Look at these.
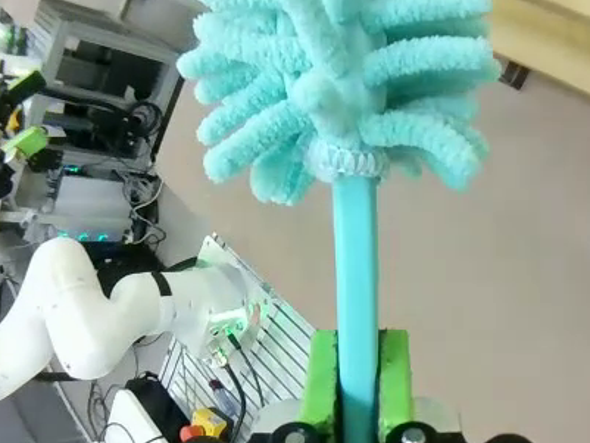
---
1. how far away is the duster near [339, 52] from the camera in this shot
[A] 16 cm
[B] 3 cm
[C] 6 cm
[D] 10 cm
D
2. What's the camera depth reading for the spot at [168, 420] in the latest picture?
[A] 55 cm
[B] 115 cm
B
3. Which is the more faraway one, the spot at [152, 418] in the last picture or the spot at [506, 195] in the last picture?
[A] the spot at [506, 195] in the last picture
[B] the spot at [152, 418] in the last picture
B
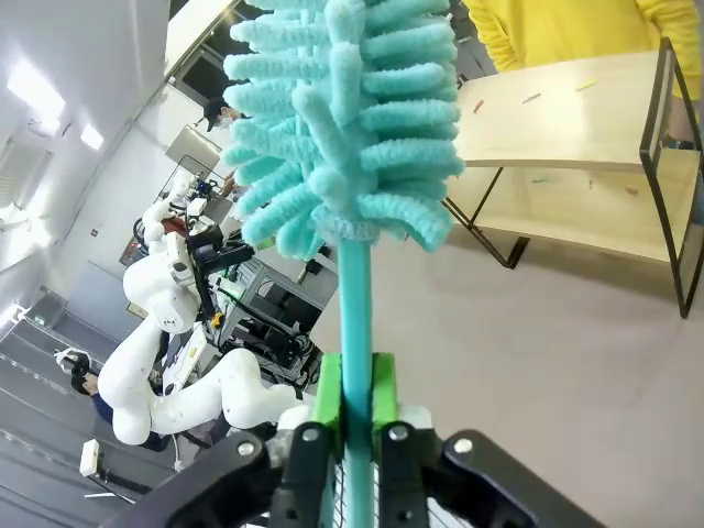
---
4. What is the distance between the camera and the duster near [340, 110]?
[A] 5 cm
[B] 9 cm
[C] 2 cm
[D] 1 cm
B
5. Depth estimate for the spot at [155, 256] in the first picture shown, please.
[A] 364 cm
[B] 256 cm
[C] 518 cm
B
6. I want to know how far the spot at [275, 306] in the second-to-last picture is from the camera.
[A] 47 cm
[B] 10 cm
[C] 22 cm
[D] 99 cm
D
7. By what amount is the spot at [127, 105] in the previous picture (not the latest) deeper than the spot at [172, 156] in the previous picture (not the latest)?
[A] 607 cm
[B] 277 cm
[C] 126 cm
C
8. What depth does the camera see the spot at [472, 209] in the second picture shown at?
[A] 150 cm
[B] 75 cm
B
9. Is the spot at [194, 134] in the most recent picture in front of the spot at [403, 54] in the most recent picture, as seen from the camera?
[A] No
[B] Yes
A
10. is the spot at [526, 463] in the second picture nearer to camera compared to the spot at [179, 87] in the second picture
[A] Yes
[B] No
A
